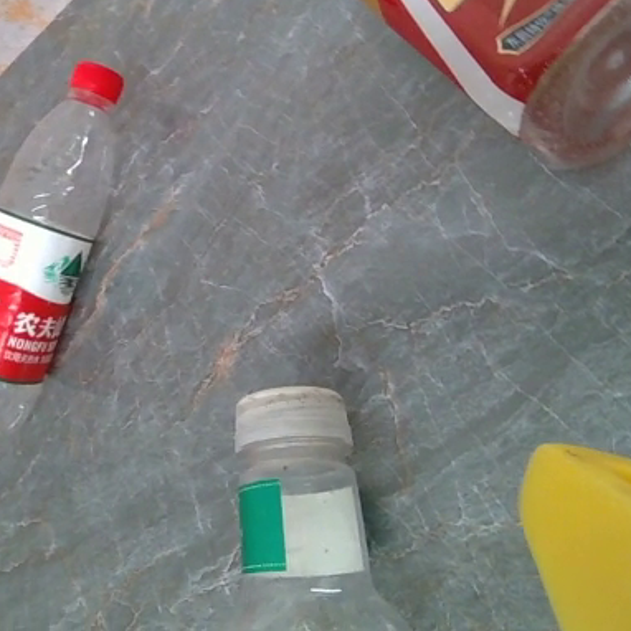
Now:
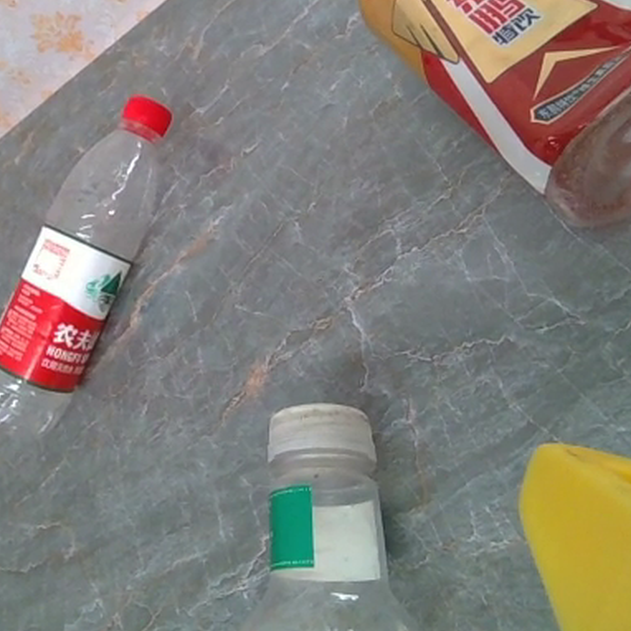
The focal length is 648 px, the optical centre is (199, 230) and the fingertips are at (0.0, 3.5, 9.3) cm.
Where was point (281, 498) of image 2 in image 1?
[250, 494]
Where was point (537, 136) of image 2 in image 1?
[506, 69]
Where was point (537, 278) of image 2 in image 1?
[518, 230]
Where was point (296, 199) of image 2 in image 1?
[258, 160]
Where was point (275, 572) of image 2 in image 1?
[247, 575]
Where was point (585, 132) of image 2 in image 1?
[561, 60]
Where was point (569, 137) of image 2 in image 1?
[542, 68]
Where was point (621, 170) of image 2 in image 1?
[606, 102]
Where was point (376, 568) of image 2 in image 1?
[359, 560]
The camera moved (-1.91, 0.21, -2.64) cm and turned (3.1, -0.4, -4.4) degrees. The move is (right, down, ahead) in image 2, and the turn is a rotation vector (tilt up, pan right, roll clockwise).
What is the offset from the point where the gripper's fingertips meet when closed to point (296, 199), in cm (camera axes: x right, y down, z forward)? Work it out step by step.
Match in image 1: (258, 160)
Lens distortion: small
Corrected for the turn = (258, 160) rotated by (-3.1, 0.4, 4.4) degrees = (266, 200)
Disparity in x = 266 - 296 = -30 px
Pixels from centre = 266 - 199 = 67 px
Depth = (focal length · move right - pixels from centre · move ahead) / disparity = (648 · (-1.91) - 67 · (-2.64)) / (-30) = (-1237.68 - (-176.88)) / (-30) = -1060.8 / (-30) = 35.4 cm
Right of the camera = (x - centre x) · depth / focal length = (296 - 199) · 35.4 / 648 = 5.3 cm
Down from the camera = (y - centre y) · depth / focal length = (199 - 230) · 35.4 / 648 = -1.7 cm
Offset = (right, down, depth) - fingertips = (5.3, -1.7, 35.4) - (0.0, 3.5, 9.3) = (5.3, -5.2, 26.1) cm
If I closed now, would that point be between the fingertips? no
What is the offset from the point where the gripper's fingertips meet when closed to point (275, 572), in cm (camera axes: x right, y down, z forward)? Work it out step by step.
Match in image 1: (247, 575)
Lens distortion: small
Corrected for the turn = (247, 575) rotated by (-3.1, 0.4, 4.4) degrees = (224, 624)
Disparity in y = 624 - 572 = 52 px
Pixels from centre = 624 - 230 = 394 px
Depth = (focal length · move down - pixels from centre · move ahead) / disparity = (648 · 0.21 - 394 · (-2.64)) / 52 = (136.08 - (-1040.16)) / 52 = 1176.24 / 52 = 22.6 cm
Right of the camera = (x - centre x) · depth / focal length = (275 - 199) · 22.6 / 648 = 2.7 cm
Down from the camera = (y - centre y) · depth / focal length = (572 - 230) · 22.6 / 648 = 11.9 cm
Offset = (right, down, depth) - fingertips = (2.7, 11.9, 22.6) - (0.0, 3.5, 9.3) = (2.7, 8.4, 13.3) cm
If I closed now, would that point be between the fingertips? no
